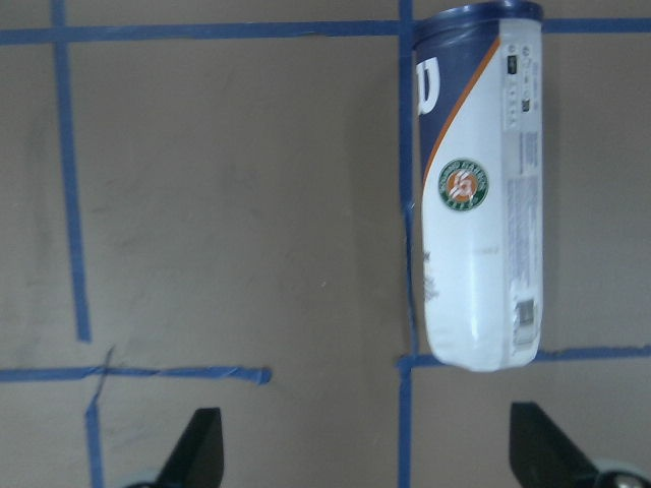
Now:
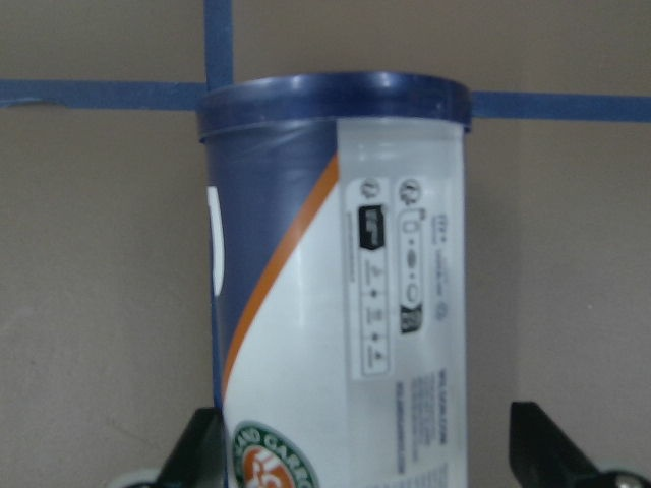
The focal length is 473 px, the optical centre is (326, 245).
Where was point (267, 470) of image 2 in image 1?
[462, 179]
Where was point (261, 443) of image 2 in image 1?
[460, 167]
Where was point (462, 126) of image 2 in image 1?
[542, 27]
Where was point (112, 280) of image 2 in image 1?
[348, 128]
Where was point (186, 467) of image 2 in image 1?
on the gripper
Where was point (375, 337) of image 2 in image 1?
[512, 112]
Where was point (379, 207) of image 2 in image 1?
[515, 56]
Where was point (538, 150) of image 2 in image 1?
[572, 50]
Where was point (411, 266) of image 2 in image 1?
[526, 83]
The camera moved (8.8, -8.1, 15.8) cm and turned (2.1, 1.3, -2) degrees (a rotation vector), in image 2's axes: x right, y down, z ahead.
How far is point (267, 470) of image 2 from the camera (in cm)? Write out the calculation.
Match in image 1: (462, 179)
Lens distortion: small
Corrected for the turn = (462, 179) rotated by (-2.1, -1.3, 2) degrees = (452, 201)
Shift in y = 201 - 470 = -269 px
Pixels from centre = 201 - 245 = -44 px
Depth = (focal length · move down - pixels from centre · move ahead) / shift = (473 · (-8.1) - (-44) · 15.8) / (-269) = (-3831.3 - (-695.2)) / (-269) = -3136.1 / (-269) = 11.7 cm
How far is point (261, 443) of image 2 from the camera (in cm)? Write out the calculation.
Match in image 1: (460, 167)
Lens distortion: small
Corrected for the turn = (460, 167) rotated by (-2.1, -1.3, 2) degrees = (450, 190)
Shift in y = 190 - 443 = -253 px
Pixels from centre = 190 - 245 = -55 px
Depth = (focal length · move down - pixels from centre · move ahead) / shift = (473 · (-8.1) - (-55) · 15.8) / (-253) = (-3831.3 - (-869)) / (-253) = -2962.3 / (-253) = 11.7 cm
